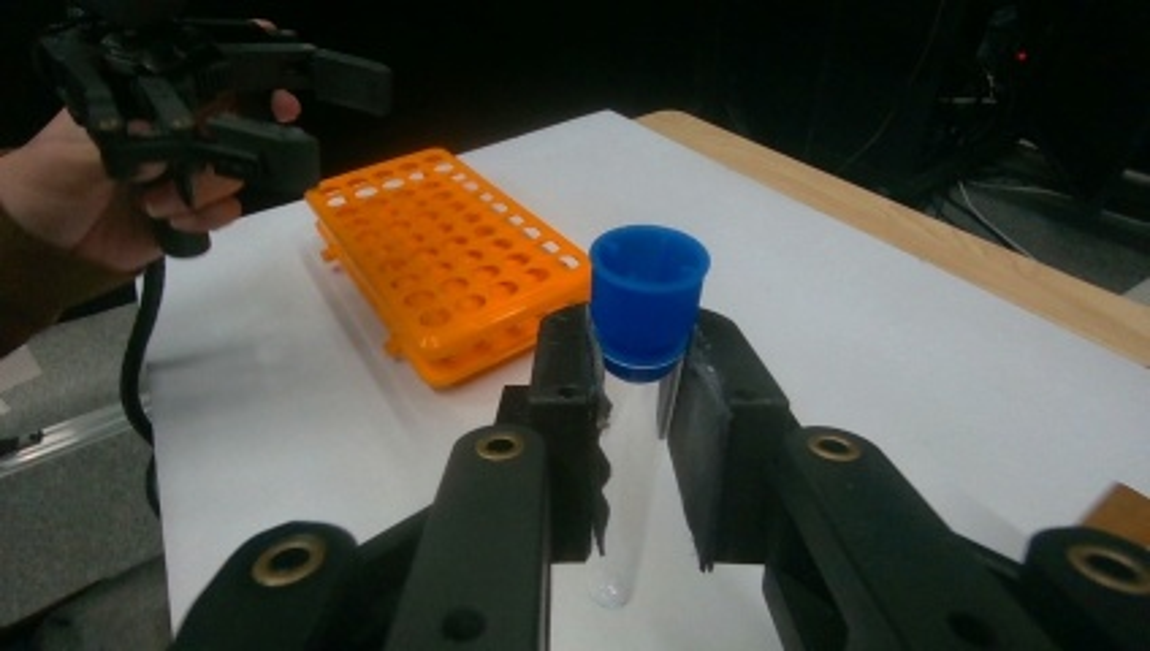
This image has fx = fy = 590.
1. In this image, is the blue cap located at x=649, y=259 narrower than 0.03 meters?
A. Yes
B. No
A. Yes
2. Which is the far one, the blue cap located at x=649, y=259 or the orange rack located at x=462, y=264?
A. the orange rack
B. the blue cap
A. the orange rack
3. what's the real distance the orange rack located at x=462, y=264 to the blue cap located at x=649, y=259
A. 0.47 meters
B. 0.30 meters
B. 0.30 meters
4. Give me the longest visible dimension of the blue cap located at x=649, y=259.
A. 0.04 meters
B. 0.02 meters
B. 0.02 meters
